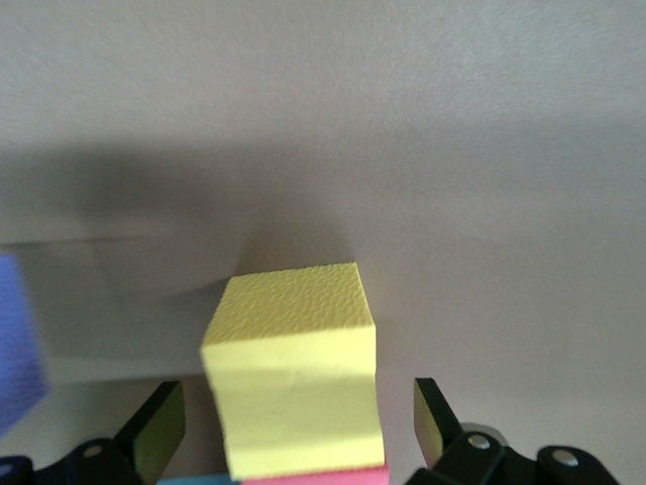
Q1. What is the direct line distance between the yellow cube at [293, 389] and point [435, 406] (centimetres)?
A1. About 5.0 cm.

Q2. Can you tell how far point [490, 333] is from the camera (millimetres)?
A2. About 205 mm.

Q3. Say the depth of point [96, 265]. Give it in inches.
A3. About 7.3 in.

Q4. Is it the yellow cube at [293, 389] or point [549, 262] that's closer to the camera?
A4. The yellow cube at [293, 389].

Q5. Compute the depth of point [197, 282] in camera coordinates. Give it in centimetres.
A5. About 18.9 cm.

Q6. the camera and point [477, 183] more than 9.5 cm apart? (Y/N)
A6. Y.

